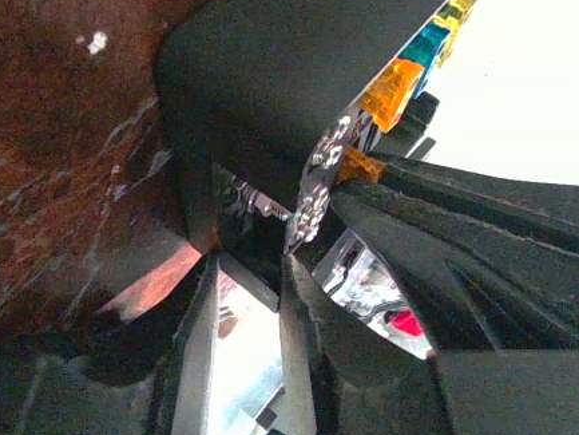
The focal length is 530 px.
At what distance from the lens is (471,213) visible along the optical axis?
5.00 inches

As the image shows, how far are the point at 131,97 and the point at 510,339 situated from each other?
9.9cm

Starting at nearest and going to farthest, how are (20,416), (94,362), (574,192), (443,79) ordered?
(20,416) → (94,362) → (574,192) → (443,79)

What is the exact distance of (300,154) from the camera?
0.254 ft

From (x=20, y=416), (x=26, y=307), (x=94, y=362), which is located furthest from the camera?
(x=26, y=307)

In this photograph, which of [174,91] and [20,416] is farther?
[174,91]

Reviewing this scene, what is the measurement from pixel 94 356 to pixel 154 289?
0.077 meters

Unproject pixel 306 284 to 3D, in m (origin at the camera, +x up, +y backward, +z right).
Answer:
(-0.015, -0.118, 0.004)

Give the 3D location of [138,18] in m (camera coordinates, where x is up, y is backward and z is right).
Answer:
(0.031, -0.078, -0.023)

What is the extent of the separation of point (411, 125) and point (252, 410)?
556 millimetres

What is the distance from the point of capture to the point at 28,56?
65 millimetres

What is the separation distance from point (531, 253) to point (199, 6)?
0.274 feet

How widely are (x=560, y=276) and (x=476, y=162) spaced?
0.630 m

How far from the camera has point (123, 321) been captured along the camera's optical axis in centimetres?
14.7

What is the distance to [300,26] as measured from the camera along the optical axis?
8.5cm

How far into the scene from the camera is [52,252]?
9.6cm

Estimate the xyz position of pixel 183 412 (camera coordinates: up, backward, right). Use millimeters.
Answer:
(-31, -84, -17)

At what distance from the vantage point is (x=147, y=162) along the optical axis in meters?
0.107

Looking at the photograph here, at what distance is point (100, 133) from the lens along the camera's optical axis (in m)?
0.088

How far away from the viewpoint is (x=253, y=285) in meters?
0.144

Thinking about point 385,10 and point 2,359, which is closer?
point 2,359

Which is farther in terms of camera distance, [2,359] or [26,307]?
[26,307]

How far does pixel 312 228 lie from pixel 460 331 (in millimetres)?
48
